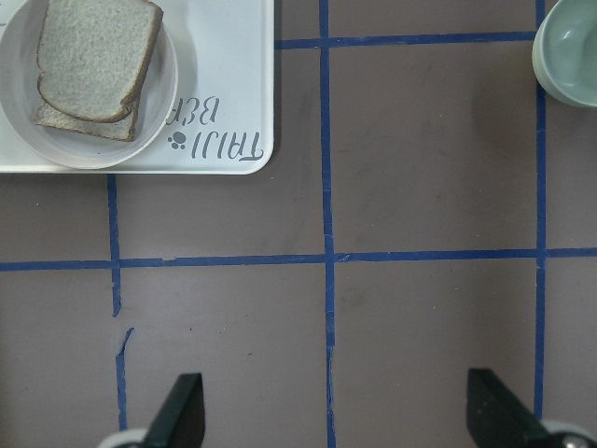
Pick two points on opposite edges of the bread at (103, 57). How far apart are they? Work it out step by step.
Real span: about 11.0 cm
Endpoints: (39, 43), (146, 67)
Apparent span = sqrt((146 - 39)^2 + (67 - 43)^2) = 110 px
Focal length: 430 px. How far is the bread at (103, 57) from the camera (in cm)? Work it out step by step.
Distance = focal length * real span / apparent span = 430 * 11.0 / 110 = 43.0 cm
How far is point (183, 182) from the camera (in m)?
0.492
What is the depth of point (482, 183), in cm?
48.4
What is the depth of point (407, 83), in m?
0.479
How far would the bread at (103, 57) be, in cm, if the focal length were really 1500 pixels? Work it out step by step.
Distance = focal length * real span / apparent span = 1500 * 11.0 / 110 = 150.0 cm
